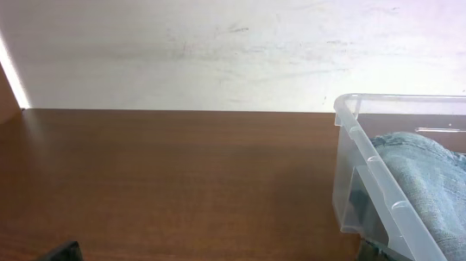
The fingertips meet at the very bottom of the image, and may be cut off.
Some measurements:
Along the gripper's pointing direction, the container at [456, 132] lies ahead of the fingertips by 0.235 m.
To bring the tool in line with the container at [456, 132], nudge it right.
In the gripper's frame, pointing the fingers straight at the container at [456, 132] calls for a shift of 0.275 m to the right and 0.046 m down.
